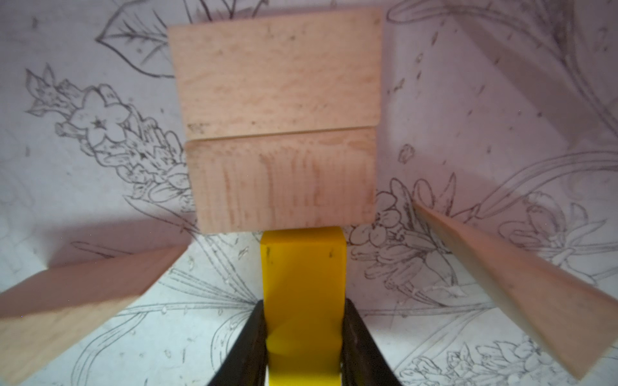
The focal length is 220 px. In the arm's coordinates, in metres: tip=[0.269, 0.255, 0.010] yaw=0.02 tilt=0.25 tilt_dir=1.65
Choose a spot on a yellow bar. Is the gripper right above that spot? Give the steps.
Yellow bar: at (303, 267)
Spot straight below the gripper: (305, 312)
Error right in the picture ≈ 0.000 m
Error up in the picture ≈ 0.028 m
Picture right, in the arm's axes = (cos(yaw), sin(yaw)) = (cos(0.02), sin(0.02)) = (1.000, 0.020)
Picture up, in the arm's axes = (-sin(yaw), cos(yaw)) = (-0.020, 1.000)
Move = error right × picture right + error up × picture up = 0.000 × (1.000, 0.020) + 0.028 × (-0.020, 1.000) = (-0.001, 0.028) m
Goal = tip + move = (0.269, 0.255) + (-0.001, 0.028) = (0.268, 0.283) m
Length of the move = √((-0.001)² + 0.028²) = 0.028 m
Lined up (within 0.02 m)? 0.028 ≥ 0.02, so no
